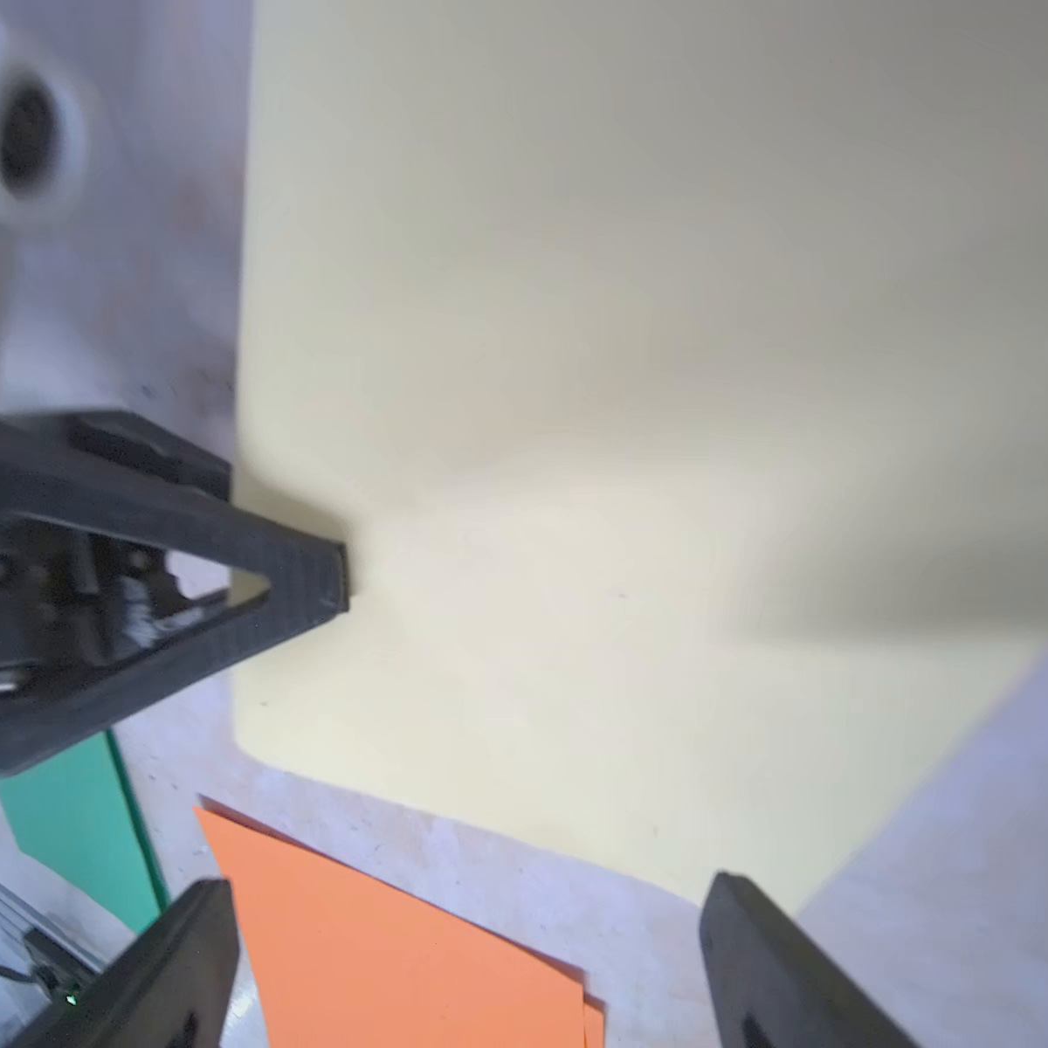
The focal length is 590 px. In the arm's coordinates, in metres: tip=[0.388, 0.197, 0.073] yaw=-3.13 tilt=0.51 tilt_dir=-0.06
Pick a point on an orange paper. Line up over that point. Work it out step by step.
Orange paper: pixel (372, 969)
Going straight down, the gripper lands at: (597, 684)
Offset right in the image: about -0.086 m
Offset up in the image: about -0.174 m
Image right, in the arm's axes = (cos(yaw), sin(yaw)) = (cos(-3.13), sin(-3.13)) = (-1.000, -0.012)
Image up, in the arm's axes = (-sin(yaw), cos(yaw)) = (0.012, -1.000)
Move = offset right * image right + offset up * image up = -0.086 * (-1.000, -0.012) + (-0.174) * (0.012, -1.000) = (0.084, 0.175) m
Goal = tip + move = (0.388, 0.197) + (0.084, 0.175) = (0.472, 0.372) m
Distance to move = sqrt(0.084^2 + 0.175^2) = 0.194 m
Lined up to begin with (within 0.02 m)? 0.194 >= 0.02, so no
